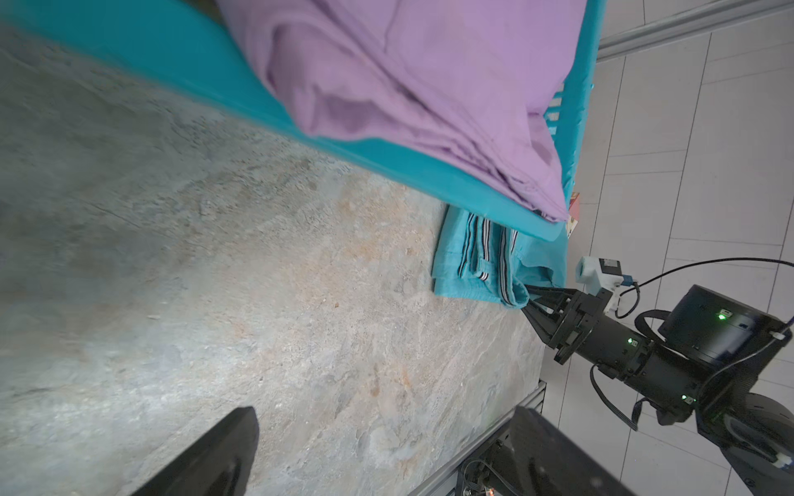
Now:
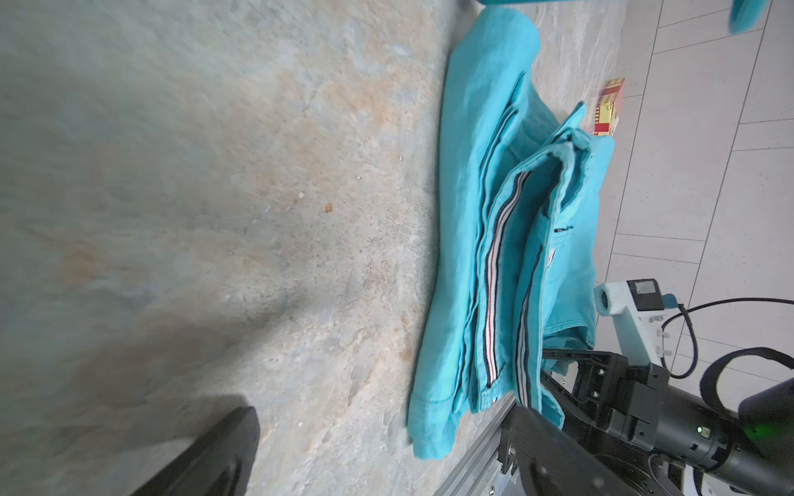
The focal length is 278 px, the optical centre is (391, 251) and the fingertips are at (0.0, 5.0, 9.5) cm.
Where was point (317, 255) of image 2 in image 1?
[327, 329]
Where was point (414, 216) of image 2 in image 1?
[387, 306]
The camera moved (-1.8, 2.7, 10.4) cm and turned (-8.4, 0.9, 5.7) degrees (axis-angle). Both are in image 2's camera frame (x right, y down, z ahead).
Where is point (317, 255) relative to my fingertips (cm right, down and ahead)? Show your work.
Same point in image 1: (327, 329)
Lens distortion: small, but non-square pixels can throw off triangulation
Estimated depth: about 10.7 cm
Right of the camera = (x - centre x) * depth / focal length = (317 - 391) * 10.7 / 278 = -2.8 cm
Down from the camera = (y - centre y) * depth / focal length = (255 - 251) * 10.7 / 278 = 0.2 cm
Offset = (right, down, depth) - fingertips = (-2.8, 0.2, 10.7) - (0.0, 5.0, 9.5) = (-2.8, -4.8, 1.2) cm
Is that point where the fingertips would close? no
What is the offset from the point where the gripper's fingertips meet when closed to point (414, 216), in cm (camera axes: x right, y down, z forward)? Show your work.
Same point in image 1: (387, 306)
Lens distortion: small, but non-square pixels can throw off triangulation
Estimated depth: about 14.4 cm
Right of the camera = (x - centre x) * depth / focal length = (414 - 391) * 14.4 / 278 = 1.2 cm
Down from the camera = (y - centre y) * depth / focal length = (216 - 251) * 14.4 / 278 = -1.8 cm
Offset = (right, down, depth) - fingertips = (1.2, -1.8, 14.4) - (0.0, 5.0, 9.5) = (1.2, -6.8, 4.9) cm
Is that point where the fingertips would close? no
